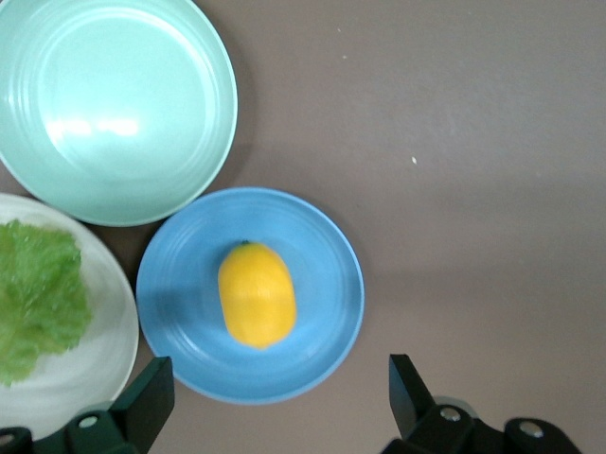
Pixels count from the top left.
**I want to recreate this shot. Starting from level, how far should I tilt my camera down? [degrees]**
80

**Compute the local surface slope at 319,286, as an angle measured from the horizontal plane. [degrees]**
7

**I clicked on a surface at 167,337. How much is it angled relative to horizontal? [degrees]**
41

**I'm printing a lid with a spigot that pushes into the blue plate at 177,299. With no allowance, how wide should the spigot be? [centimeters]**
18.8

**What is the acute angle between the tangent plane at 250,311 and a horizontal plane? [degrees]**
11

